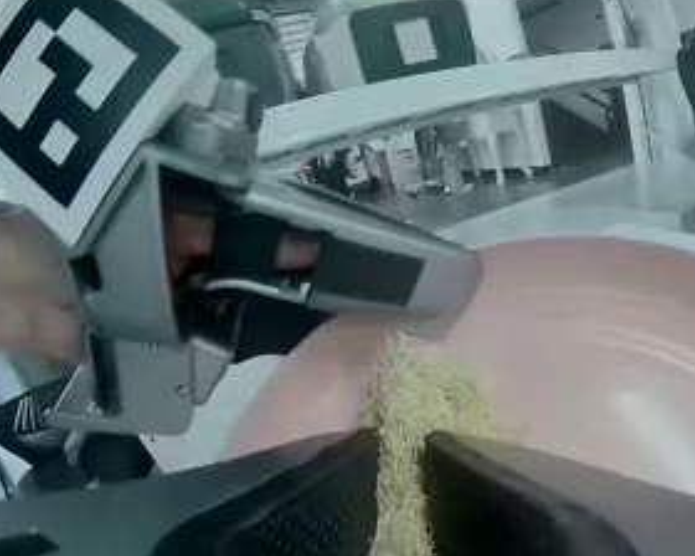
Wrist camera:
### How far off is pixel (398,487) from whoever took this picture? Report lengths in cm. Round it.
11

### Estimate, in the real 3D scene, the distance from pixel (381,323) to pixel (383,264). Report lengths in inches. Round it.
2

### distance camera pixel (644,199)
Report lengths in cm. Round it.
86

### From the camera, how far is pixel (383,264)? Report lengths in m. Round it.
0.13

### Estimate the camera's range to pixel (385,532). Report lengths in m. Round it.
0.11

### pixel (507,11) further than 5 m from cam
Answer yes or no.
No.

